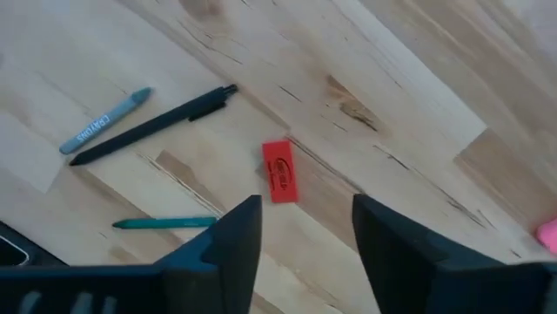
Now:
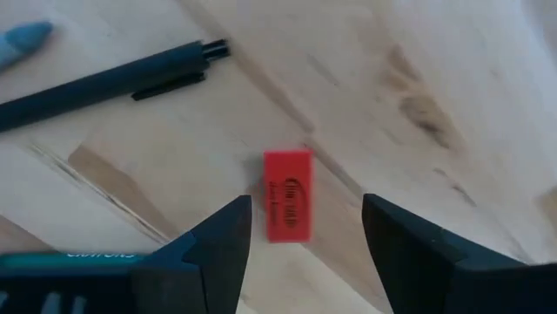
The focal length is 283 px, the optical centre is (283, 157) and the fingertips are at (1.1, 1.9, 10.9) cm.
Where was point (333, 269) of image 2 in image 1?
[319, 222]
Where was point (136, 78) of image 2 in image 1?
[190, 109]
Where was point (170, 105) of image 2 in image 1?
[209, 122]
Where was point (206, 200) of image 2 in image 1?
[233, 179]
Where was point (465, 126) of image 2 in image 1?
[384, 116]
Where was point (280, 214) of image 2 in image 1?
[277, 181]
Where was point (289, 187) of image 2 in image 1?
[279, 163]
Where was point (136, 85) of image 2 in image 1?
[190, 113]
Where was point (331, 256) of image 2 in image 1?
[315, 212]
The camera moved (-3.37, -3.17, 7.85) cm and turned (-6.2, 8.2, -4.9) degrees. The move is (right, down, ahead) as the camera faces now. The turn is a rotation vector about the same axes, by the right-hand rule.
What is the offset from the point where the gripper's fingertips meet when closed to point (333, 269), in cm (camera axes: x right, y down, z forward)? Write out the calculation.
Same point in image 1: (319, 222)
Lens distortion: small
Corrected for the turn = (319, 222) rotated by (6.2, -8.2, 4.9) degrees = (274, 191)
Disparity in y = 191 - 269 = -78 px
Pixels from centre = 191 - 157 = 34 px
Depth = (focal length × move down - pixels from centre × move ahead) / disparity = (283 × (-3.17) - 34 × 7.85) / (-78) = (-897.11 - 266.9) / (-78) = -1164.01 / (-78) = 14.9 cm
Right of the camera = (x - centre x) × depth / focal length = (333 - 283) × 14.9 / 283 = 2.6 cm
Down from the camera = (y - centre y) × depth / focal length = (269 - 157) × 14.9 / 283 = 5.9 cm
From the fingertips = (right, down, depth) - fingertips = (2.6, 5.9, 14.9) - (1.1, 1.9, 10.9) = (1.5, 4.0, 4.0) cm
Between the fingers? no
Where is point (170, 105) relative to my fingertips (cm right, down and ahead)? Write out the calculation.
Same point in image 1: (209, 122)
Lens distortion: small
Corrected for the turn = (209, 122) rotated by (6.2, -8.2, 4.9) degrees = (167, 79)
Disparity in y = 79 - 105 = -26 px
Pixels from centre = 79 - 157 = -78 px
Depth = (focal length × move down - pixels from centre × move ahead) / disparity = (283 × (-3.17) - (-78) × 7.85) / (-26) = (-897.11 - (-612.3)) / (-26) = -284.81 / (-26) = 11.0 cm
Right of the camera = (x - centre x) × depth / focal length = (170 - 283) × 11.0 / 283 = -4.4 cm
Down from the camera = (y - centre y) × depth / focal length = (105 - 157) × 11.0 / 283 = -2.0 cm
From the fingertips = (right, down, depth) - fingertips = (-4.4, -2.0, 11.0) - (1.1, 1.9, 10.9) = (-5.5, -3.9, 0.1) cm
Between the fingers? no
